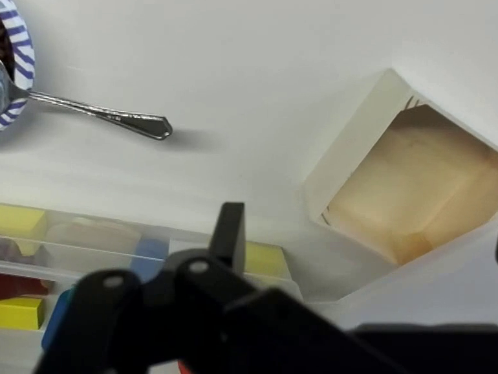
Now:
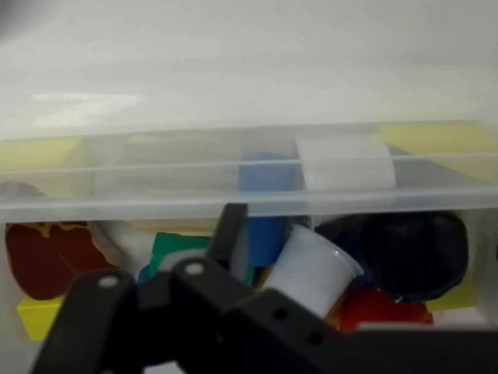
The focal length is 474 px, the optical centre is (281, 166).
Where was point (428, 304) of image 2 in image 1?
hidden
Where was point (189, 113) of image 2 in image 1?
[111, 209]
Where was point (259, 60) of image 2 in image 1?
[158, 191]
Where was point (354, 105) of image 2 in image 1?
[209, 223]
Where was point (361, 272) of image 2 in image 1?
hidden
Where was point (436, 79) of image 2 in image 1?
[256, 219]
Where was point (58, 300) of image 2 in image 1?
[3, 303]
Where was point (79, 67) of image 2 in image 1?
[52, 173]
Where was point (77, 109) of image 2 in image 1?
[45, 194]
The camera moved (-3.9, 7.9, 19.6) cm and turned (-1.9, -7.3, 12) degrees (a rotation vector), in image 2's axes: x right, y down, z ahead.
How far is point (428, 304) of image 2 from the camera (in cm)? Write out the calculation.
In image 1: hidden, so can't triangulate
Depth: about 30.0 cm
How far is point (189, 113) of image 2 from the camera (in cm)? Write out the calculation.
In image 1: (111, 209)
Lens distortion: small
Without the rotation = (111, 209) rotated by (1.9, 7.3, -12) degrees = (187, 219)
Shift in y = 219 - 113 = 106 px
Pixels from centre = 219 - 166 = 53 px
Depth = (focal length * move down - pixels from centre * move ahead) / shift = (474 * 7.9 - 53 * 19.6) / 106 = (3744.6 - 1038.8) / 106 = 2705.8 / 106 = 25.5 cm
